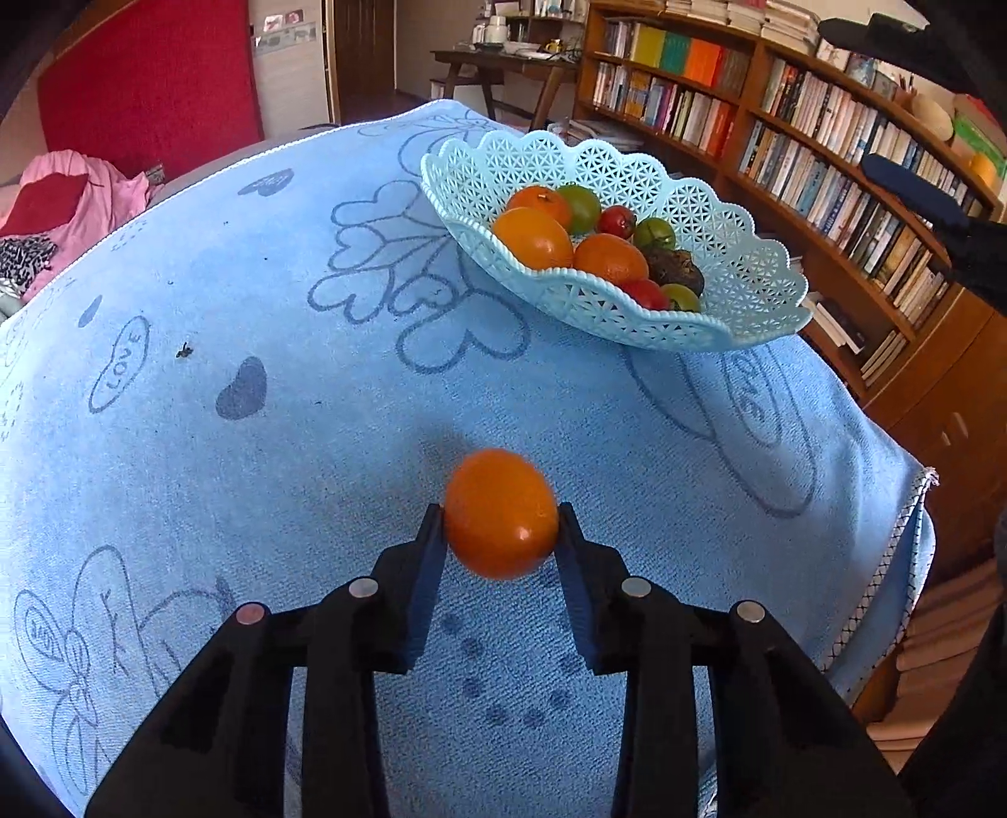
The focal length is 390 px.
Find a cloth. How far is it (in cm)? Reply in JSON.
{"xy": [169, 489], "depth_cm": 12.7}
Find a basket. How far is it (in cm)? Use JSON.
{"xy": [753, 294], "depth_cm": 18.4}
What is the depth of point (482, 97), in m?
2.039
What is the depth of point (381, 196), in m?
0.256
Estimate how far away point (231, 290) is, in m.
0.195
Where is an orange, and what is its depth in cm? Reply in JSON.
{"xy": [501, 515], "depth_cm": 10.3}
